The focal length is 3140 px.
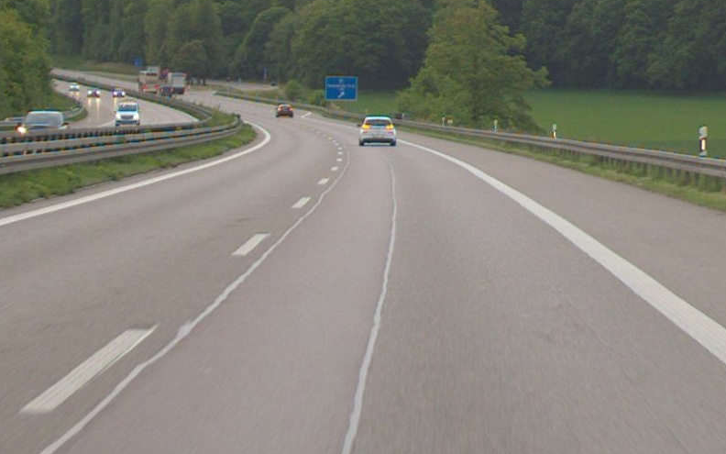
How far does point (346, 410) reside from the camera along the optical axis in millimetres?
15923

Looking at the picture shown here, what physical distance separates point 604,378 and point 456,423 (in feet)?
9.19

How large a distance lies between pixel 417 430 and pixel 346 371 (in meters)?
3.29

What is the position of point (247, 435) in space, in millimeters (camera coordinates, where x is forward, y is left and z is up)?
(14754, 539, -966)

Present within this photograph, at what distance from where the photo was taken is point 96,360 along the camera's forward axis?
61.7 feet

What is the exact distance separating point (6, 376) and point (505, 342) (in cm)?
399

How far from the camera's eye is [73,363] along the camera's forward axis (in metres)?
18.8

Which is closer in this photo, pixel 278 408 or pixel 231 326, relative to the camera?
pixel 278 408

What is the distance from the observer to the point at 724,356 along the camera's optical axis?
63.9ft

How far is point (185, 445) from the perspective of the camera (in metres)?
14.3

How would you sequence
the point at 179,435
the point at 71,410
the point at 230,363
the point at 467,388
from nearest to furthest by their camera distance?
the point at 179,435, the point at 71,410, the point at 467,388, the point at 230,363

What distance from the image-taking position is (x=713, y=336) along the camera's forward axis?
21.0 m

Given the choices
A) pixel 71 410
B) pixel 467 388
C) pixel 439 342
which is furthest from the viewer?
pixel 439 342

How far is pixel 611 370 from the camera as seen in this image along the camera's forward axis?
60.1ft

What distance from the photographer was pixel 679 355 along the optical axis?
1948cm

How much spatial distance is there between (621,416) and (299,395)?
2.00 m

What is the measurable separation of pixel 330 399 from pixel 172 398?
0.84 m

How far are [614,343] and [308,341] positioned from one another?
2.01 meters

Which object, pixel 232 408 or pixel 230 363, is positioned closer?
pixel 232 408

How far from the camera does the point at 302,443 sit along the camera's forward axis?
47.1ft

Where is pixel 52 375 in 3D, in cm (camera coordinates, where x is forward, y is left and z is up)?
(1788, 176, -84)

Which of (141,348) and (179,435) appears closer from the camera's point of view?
(179,435)

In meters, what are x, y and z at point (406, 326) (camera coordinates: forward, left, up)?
(21.97, -0.30, -0.69)
